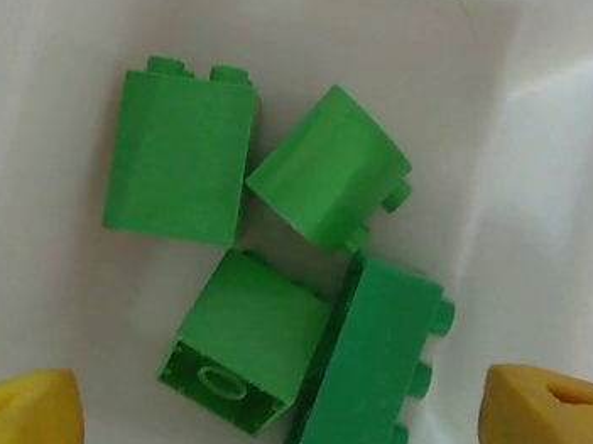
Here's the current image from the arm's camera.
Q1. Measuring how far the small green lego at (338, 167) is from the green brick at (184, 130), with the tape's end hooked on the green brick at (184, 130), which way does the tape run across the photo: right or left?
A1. right

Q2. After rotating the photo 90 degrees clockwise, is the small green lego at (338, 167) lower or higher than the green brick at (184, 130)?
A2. lower

